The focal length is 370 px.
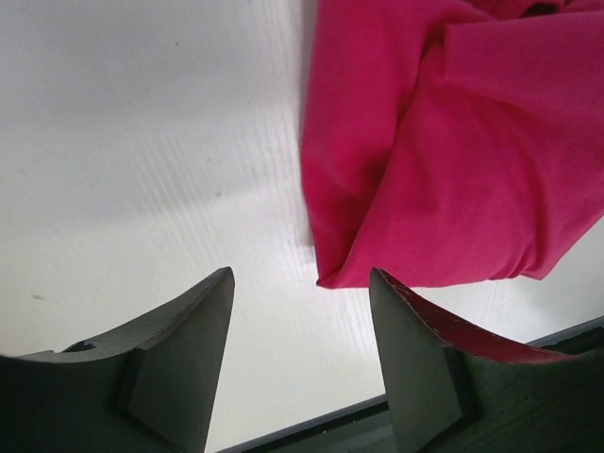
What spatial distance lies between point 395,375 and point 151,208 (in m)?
0.17

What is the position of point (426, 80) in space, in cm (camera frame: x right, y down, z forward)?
(5.5, -6.9, 16.8)

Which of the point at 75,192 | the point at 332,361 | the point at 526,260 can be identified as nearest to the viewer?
the point at 75,192

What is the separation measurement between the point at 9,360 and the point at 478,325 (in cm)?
40.5

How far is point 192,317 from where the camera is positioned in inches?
3.73

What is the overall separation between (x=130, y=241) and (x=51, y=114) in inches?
3.16

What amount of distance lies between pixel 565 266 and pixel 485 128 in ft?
0.83

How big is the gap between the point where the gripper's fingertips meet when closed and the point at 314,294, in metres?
0.14

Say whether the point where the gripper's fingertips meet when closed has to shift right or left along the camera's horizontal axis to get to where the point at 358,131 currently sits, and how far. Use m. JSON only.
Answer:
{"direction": "right", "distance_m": 0.028}

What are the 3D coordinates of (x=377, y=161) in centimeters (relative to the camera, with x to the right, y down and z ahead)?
(3.9, -3.8, 19.9)

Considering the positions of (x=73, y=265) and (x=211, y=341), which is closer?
(x=211, y=341)

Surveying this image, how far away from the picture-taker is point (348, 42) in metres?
0.16

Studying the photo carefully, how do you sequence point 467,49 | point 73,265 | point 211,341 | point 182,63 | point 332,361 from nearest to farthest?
point 211,341 → point 467,49 → point 182,63 → point 73,265 → point 332,361

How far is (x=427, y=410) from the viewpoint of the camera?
0.263ft

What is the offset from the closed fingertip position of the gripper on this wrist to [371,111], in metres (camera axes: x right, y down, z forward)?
(0.034, -0.076, 0.030)

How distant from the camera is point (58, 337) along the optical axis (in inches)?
10.01

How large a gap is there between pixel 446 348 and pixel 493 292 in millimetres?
318

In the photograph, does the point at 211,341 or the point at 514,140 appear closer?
the point at 211,341

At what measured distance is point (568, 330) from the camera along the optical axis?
0.43m

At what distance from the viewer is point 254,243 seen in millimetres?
247

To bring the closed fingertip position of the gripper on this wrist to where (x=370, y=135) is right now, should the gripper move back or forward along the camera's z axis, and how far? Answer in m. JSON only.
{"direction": "forward", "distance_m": 0.038}

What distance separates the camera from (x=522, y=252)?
24.0cm

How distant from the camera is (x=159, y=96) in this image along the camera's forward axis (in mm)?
180

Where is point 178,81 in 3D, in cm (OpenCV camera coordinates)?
(-6.1, -7.3, 17.8)

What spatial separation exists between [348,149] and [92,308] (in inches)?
7.77

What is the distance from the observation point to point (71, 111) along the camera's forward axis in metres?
0.17

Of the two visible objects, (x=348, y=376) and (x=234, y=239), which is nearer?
(x=234, y=239)
